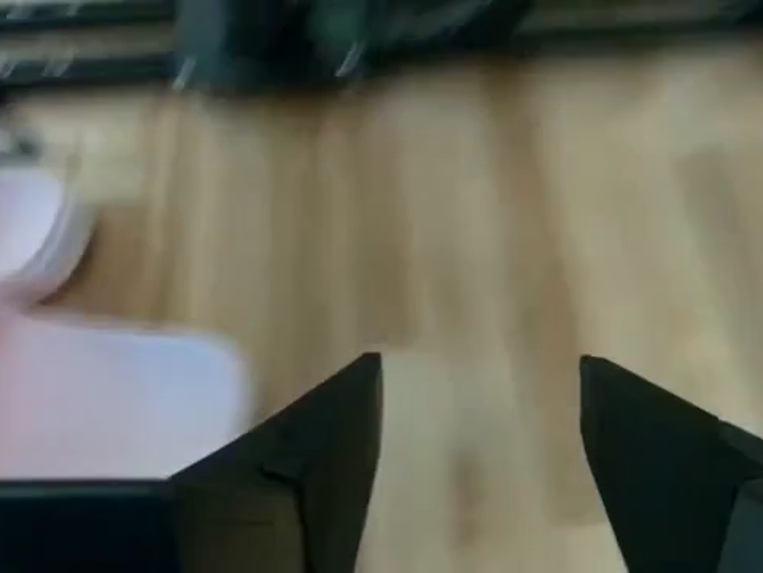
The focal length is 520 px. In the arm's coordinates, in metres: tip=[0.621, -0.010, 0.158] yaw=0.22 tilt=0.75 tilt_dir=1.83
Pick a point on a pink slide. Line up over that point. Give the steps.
Pink slide: at (40, 382)
Going straight down, the gripper lands at: (478, 454)
Gap right in the picture: about -0.233 m
Gap up in the picture: about 0.037 m
Picture right, in the arm's axes = (cos(yaw), sin(yaw)) = (cos(0.22), sin(0.22)) = (0.976, 0.218)
Picture up, in the arm's axes = (-sin(yaw), cos(yaw)) = (-0.218, 0.976)
Move = gap right * picture right + gap up * picture up = -0.233 * (0.976, 0.218) + 0.037 * (-0.218, 0.976) = (-0.235, -0.015) m
Goal = tip + move = (0.621, -0.010) + (-0.235, -0.015) = (0.386, -0.025) m
Distance to move = sqrt((-0.235)^2 + (-0.015)^2) = 0.235 m
Lined up already (within 0.02 m)? 0.235 >= 0.02, so no
